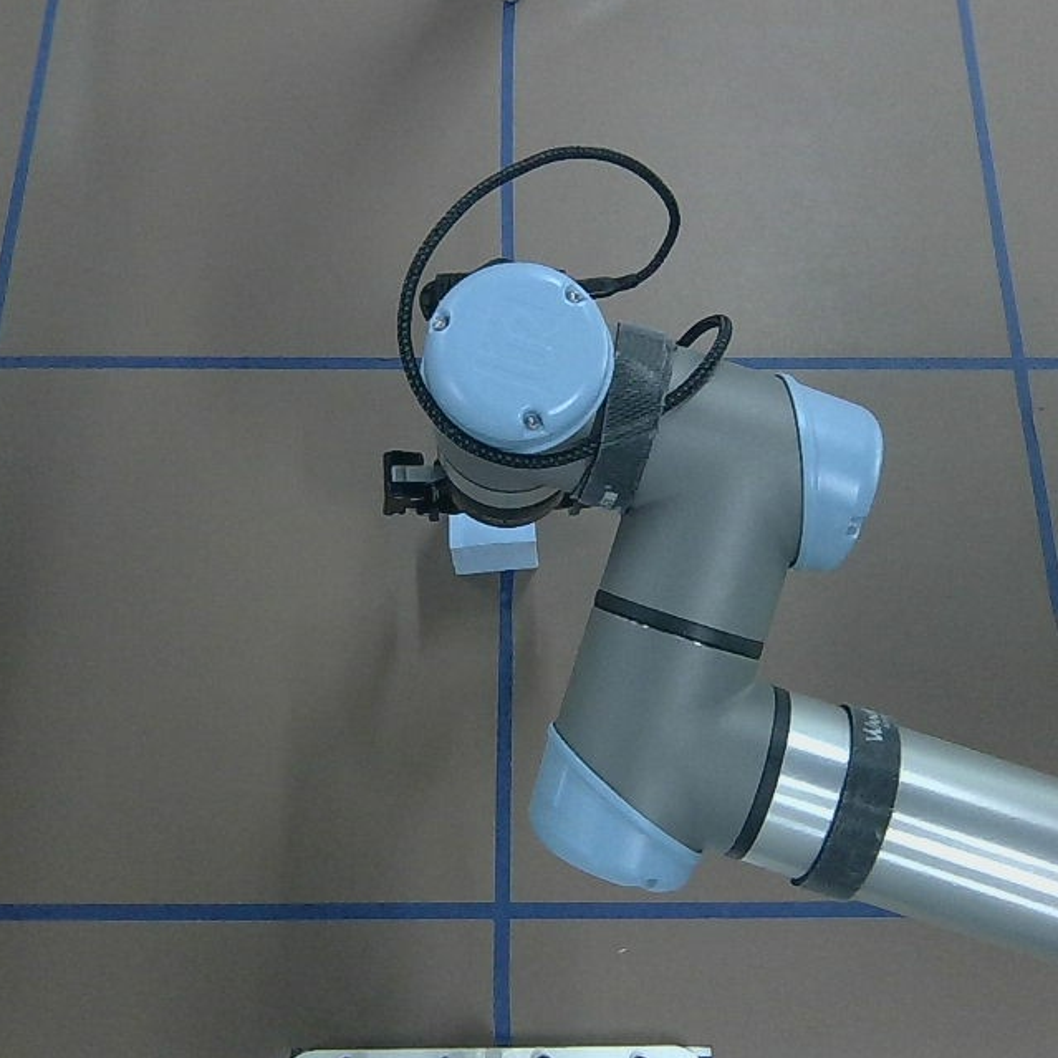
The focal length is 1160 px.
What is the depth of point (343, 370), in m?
0.897
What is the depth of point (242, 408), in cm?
88.8
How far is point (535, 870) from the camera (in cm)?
76.4
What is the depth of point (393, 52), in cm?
100.8
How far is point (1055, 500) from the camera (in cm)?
86.0
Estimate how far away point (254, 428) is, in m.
0.883
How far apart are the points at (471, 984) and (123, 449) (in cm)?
45.7
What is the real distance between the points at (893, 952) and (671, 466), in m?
0.453
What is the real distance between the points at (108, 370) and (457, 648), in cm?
35.1
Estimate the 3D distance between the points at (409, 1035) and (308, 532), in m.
0.348
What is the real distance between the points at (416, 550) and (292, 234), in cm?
29.1
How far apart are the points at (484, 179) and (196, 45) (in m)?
0.294
